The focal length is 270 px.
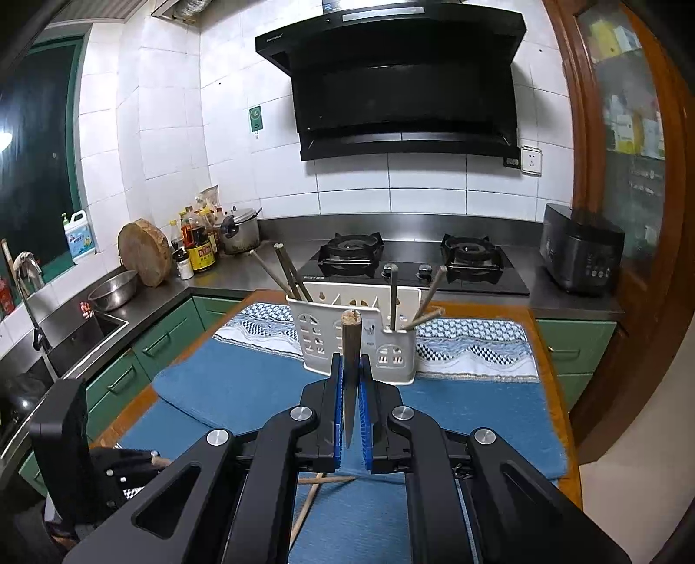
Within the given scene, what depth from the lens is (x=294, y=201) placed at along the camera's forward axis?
1.217 meters

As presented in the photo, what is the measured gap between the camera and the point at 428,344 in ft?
1.581

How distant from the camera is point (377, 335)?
36.7cm

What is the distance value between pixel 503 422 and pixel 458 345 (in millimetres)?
182

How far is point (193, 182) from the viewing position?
116.1 cm

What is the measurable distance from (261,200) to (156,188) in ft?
1.823

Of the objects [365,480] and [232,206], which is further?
[232,206]

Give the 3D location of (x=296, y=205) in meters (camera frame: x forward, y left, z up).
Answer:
(1.223, 0.238, 0.433)

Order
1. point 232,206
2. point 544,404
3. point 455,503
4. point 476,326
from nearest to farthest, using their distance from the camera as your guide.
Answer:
point 455,503
point 544,404
point 476,326
point 232,206

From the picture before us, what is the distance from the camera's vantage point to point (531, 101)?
2.207ft

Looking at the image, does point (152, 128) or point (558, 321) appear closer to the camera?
point (558, 321)

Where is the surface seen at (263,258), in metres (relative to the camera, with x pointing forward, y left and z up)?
(1.098, 0.352, 0.158)

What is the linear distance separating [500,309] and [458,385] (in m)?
0.288

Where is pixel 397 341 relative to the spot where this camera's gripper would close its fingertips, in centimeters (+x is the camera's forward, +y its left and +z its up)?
(23.7, -7.0, -2.8)

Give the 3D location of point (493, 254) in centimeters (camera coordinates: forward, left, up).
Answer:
(78.7, -48.9, 13.6)

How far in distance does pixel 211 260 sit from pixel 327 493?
1.069 metres

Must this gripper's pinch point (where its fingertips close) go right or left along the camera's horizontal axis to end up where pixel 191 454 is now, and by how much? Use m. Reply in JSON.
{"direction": "left", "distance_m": 0.042}

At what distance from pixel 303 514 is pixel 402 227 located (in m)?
1.076

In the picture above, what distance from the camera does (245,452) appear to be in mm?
64

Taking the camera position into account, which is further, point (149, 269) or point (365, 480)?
point (149, 269)

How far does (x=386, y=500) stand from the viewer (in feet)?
0.805

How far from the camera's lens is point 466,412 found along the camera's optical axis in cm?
33.2

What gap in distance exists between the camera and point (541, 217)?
902 millimetres

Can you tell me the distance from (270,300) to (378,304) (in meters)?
0.401

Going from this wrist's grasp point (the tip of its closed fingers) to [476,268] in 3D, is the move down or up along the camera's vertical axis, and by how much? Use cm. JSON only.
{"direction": "up", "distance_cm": 12.4}

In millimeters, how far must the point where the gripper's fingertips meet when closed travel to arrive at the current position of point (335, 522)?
244

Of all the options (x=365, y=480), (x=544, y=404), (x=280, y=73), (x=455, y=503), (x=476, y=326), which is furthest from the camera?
(x=280, y=73)
